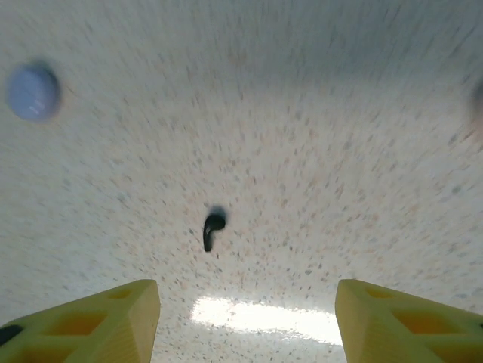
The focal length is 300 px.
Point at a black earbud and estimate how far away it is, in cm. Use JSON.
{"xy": [213, 229], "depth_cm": 22.7}
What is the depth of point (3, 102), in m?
0.297
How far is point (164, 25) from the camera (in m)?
0.236
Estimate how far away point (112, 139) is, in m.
0.260
